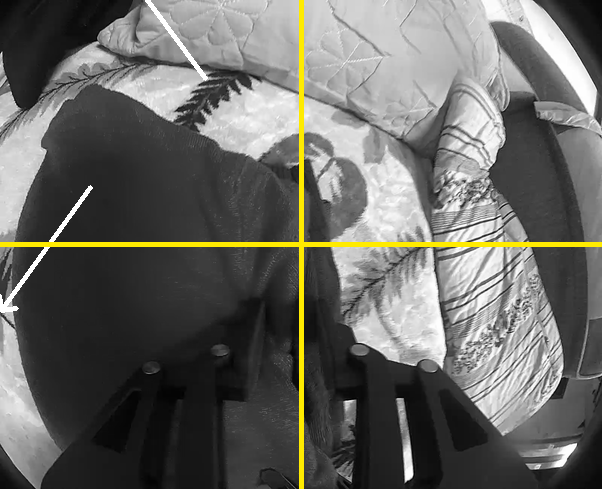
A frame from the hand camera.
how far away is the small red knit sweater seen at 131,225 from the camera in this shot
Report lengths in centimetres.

8.6

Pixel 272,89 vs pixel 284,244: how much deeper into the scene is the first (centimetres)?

9.2

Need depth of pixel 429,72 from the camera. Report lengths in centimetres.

20.2

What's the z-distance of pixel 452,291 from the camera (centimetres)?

27.5

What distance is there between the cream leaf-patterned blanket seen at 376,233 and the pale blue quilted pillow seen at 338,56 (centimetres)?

19.5

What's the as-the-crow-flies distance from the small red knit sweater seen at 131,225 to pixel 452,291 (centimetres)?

37.1

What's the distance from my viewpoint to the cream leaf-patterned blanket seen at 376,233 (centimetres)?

23.7

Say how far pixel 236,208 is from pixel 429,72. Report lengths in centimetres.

31.8

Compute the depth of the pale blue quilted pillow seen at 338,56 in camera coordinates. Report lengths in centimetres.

17.2

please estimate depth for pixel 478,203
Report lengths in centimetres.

28.4

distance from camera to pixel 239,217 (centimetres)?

10.8

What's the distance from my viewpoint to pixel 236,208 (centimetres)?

10.8

